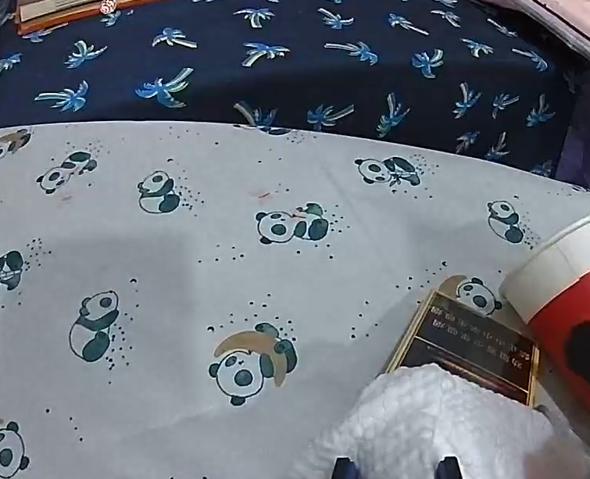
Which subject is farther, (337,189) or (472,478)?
(337,189)

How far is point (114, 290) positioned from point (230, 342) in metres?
0.06

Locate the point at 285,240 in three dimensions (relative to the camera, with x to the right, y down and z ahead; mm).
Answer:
(-4, 0, 229)

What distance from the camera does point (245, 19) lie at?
1.537 feet

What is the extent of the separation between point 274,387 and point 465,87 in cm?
46.1

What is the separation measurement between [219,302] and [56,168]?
0.468 feet

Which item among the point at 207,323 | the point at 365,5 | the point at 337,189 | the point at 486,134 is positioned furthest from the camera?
the point at 486,134

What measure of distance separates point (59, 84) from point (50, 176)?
158mm

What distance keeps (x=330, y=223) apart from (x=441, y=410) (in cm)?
13.5

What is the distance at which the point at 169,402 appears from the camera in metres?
0.17

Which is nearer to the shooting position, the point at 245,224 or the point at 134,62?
the point at 245,224

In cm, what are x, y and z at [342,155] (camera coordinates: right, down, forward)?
(2.6, -4.9, 27.5)

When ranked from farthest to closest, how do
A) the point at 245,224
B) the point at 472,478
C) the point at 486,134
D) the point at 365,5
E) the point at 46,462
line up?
the point at 486,134
the point at 365,5
the point at 245,224
the point at 46,462
the point at 472,478

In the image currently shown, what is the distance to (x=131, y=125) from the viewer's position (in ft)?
0.94

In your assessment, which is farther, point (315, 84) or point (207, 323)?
point (315, 84)

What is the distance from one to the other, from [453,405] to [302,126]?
372 mm

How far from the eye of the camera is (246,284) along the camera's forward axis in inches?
8.24

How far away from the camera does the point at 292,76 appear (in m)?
0.41

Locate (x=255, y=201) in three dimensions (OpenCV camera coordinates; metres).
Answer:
(-0.020, -0.019, 0.244)

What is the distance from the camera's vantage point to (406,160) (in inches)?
10.98

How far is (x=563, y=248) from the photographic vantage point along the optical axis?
0.17 meters

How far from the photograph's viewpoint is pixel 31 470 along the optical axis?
14.6 cm

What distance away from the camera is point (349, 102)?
0.46 metres
